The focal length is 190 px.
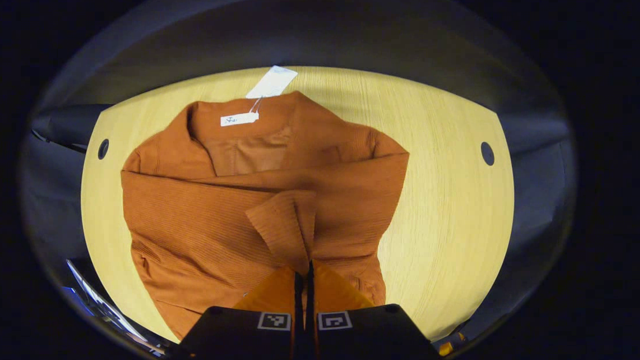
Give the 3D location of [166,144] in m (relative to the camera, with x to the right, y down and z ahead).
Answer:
(-0.232, -0.066, 0.207)

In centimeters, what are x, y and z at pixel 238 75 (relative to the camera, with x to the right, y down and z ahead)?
(-12.8, -19.7, 23.7)

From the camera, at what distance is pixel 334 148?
0.222 m

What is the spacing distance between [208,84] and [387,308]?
37.9cm

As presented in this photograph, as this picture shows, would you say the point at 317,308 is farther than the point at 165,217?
No

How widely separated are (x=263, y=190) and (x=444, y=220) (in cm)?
26.4

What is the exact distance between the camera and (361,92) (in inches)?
9.70

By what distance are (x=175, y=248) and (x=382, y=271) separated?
28.6cm

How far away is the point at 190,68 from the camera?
0.186 m

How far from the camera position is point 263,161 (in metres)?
0.221

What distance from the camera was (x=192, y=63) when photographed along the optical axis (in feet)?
0.571

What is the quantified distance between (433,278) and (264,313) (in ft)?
0.921

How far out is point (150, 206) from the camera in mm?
185

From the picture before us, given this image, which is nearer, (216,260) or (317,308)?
(317,308)

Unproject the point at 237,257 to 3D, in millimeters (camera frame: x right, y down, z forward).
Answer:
(-92, 99, 177)

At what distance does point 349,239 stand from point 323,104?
0.662 feet

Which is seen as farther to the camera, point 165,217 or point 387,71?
point 387,71

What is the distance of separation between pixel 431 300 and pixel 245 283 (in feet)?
0.995

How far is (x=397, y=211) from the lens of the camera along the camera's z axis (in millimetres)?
227

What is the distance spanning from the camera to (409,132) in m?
0.244

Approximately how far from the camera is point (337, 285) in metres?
0.099
